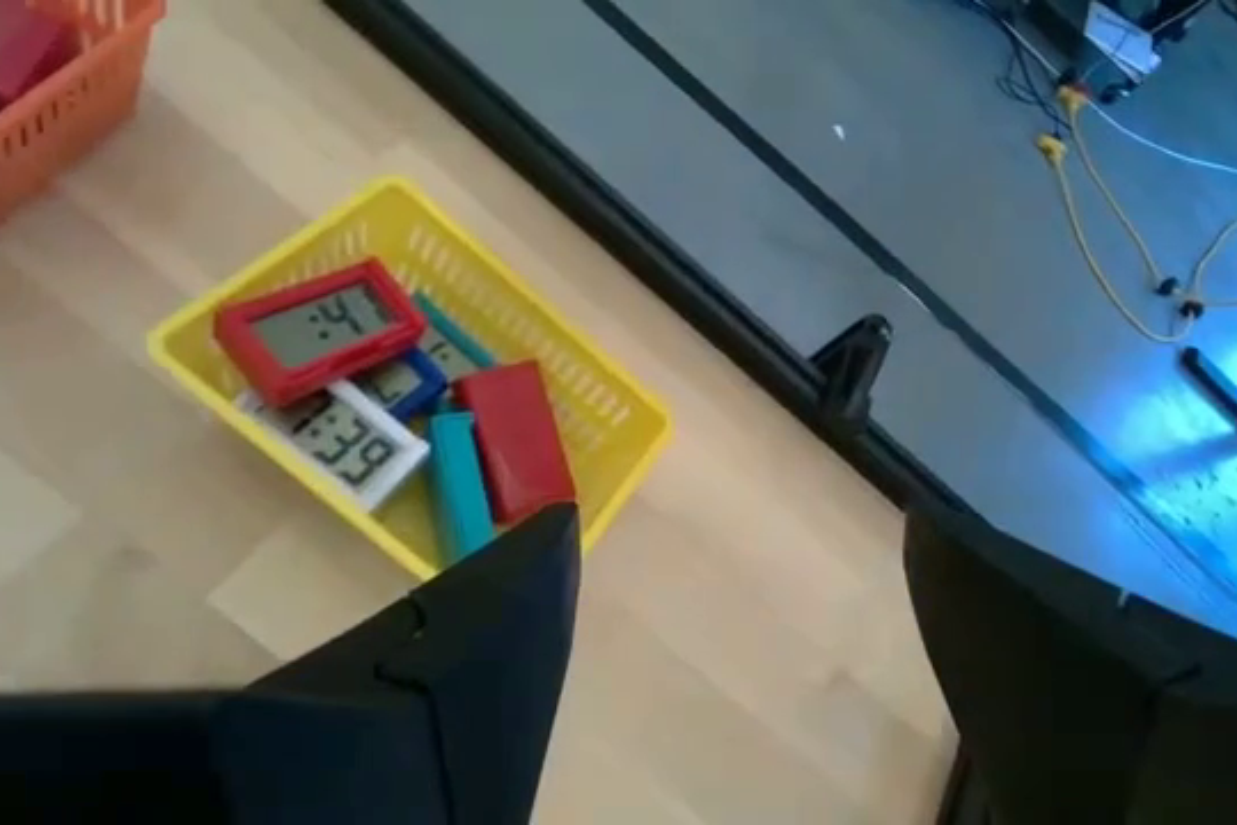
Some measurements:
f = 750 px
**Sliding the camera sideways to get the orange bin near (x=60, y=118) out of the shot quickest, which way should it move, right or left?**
Right.

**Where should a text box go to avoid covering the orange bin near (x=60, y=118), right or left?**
Right.

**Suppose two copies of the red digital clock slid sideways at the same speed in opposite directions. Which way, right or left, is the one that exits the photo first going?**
Left.

